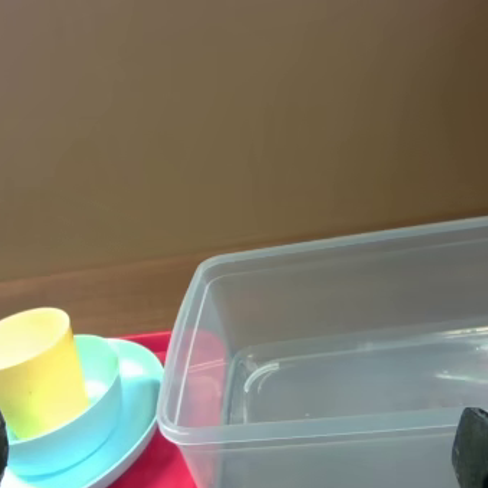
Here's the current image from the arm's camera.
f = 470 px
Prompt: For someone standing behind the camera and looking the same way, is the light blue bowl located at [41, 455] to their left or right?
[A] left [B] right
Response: A

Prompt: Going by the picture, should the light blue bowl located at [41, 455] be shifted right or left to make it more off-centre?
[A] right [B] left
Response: B

